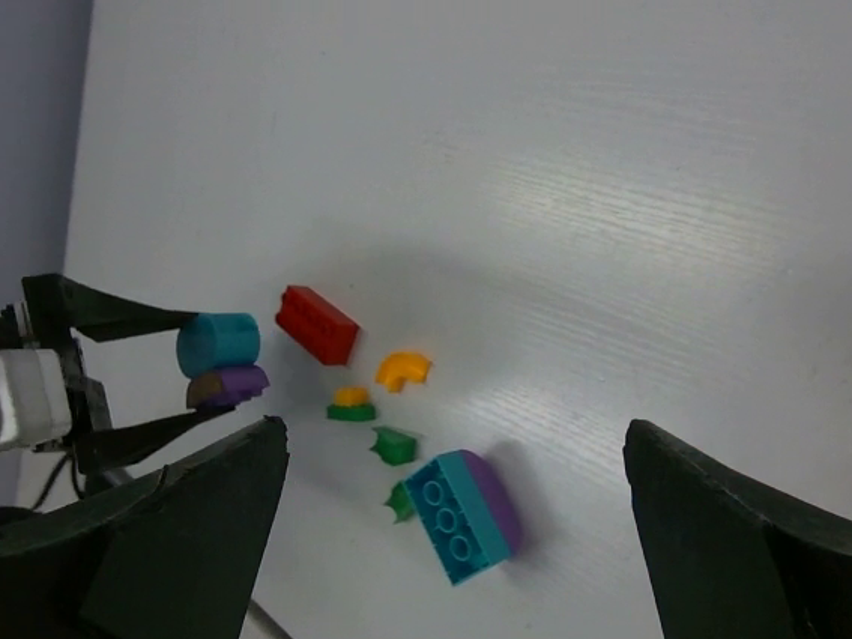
Question: From the wrist camera's view, which side of the orange curve faces toward the gripper: right or left?
Answer: right

Question: Seen from the wrist camera, if the arm fetches the orange curve and brings it back to the gripper's starting point, is the trip back a move to the left?
Answer: no

